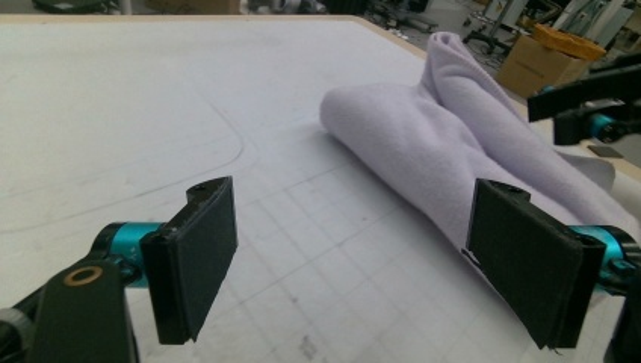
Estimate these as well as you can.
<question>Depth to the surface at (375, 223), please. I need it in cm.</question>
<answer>Depth: 19.7 cm.</answer>
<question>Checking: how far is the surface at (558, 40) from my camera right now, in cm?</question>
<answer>The camera is 217.5 cm from the surface at (558, 40).</answer>
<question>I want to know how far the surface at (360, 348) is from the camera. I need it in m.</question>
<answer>0.140 m.</answer>
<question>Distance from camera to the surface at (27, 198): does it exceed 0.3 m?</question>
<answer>No</answer>
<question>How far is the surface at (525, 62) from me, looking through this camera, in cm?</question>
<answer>Maybe 236.3 cm.</answer>
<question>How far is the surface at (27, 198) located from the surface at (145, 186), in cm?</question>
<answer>My estimate is 5.0 cm.</answer>
